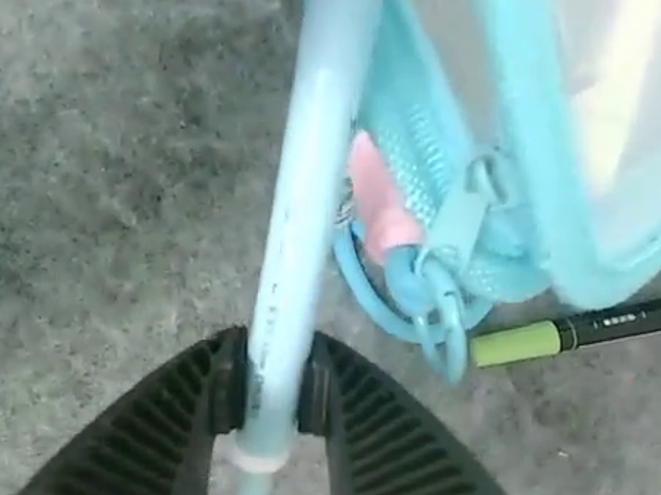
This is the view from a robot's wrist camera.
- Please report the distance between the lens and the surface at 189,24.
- Around 18.7 centimetres.
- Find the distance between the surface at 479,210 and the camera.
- Around 10.5 centimetres.
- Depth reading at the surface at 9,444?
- Around 19.4 centimetres.
